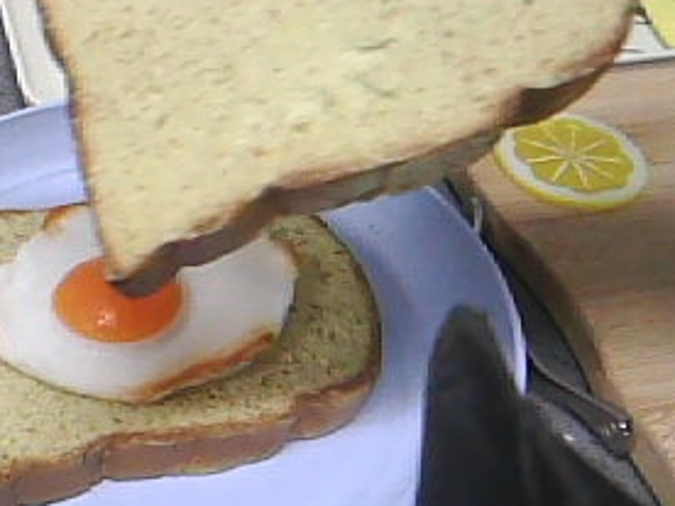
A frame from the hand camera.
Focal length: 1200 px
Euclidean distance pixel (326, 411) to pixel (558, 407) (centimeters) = 8.2
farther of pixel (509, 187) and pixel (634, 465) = pixel (509, 187)
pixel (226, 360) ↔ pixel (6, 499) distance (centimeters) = 7.7
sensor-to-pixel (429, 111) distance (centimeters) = 27.6
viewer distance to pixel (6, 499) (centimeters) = 33.8
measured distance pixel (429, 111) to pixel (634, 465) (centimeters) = 17.2
